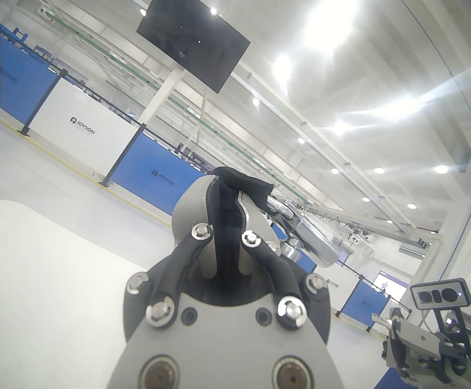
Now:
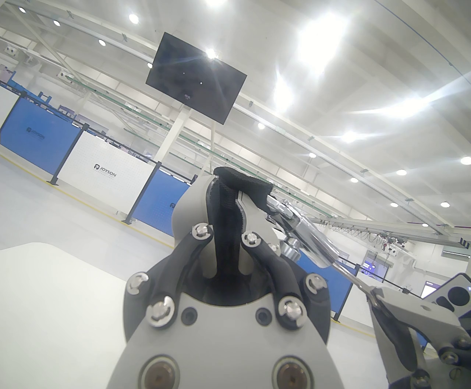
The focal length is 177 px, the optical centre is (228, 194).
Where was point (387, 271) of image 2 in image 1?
[348, 257]
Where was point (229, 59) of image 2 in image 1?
[233, 20]
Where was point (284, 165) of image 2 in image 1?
[272, 147]
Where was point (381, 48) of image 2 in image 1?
[388, 42]
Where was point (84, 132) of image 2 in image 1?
[61, 79]
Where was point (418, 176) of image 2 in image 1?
[393, 176]
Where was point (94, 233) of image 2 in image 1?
[68, 193]
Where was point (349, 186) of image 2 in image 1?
[329, 176]
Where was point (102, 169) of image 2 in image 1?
[79, 123]
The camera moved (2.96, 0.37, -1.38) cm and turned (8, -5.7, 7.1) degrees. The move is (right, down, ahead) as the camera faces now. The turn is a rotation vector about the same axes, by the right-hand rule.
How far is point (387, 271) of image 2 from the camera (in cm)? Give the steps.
Match in image 1: (348, 257)
Lens distortion: too large to triangulate
Depth: about 592.4 cm
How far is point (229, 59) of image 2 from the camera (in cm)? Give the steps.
Match in image 1: (233, 20)
Lens distortion: too large to triangulate
Depth: about 394.9 cm
